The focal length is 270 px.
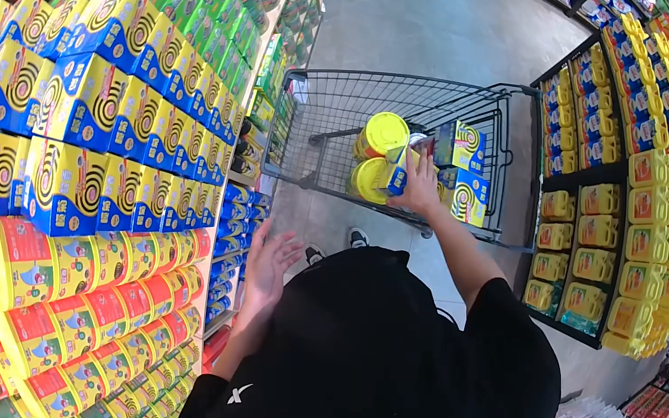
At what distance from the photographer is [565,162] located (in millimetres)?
1092

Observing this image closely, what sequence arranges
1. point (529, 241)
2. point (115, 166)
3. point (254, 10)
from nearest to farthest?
point (115, 166) < point (529, 241) < point (254, 10)

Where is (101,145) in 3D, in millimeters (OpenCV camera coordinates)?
(-364, -93, 302)

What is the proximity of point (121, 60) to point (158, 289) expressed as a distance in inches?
21.32

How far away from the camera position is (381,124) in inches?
31.23

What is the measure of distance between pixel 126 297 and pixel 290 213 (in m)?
1.103

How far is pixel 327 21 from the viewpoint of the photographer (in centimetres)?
147.7

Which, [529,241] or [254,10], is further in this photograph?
[254,10]

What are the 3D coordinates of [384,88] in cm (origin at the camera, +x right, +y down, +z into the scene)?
(36.1, -84.1, 177.1)

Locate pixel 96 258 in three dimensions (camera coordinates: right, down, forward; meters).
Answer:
(-0.408, 0.094, 0.332)

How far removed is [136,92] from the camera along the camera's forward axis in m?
0.339

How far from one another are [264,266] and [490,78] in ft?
5.913

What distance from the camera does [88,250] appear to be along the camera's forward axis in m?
0.314

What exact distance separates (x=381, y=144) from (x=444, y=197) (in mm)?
246

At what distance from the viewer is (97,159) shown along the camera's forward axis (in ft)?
0.972

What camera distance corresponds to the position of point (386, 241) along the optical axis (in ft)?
4.741

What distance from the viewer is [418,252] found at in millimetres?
1409

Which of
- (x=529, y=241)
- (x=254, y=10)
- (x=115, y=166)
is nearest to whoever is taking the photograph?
(x=115, y=166)

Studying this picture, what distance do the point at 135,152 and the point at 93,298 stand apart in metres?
0.299

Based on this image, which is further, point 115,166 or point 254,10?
point 254,10

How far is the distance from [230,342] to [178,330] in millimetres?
393

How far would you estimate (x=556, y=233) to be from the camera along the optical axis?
1.121 m
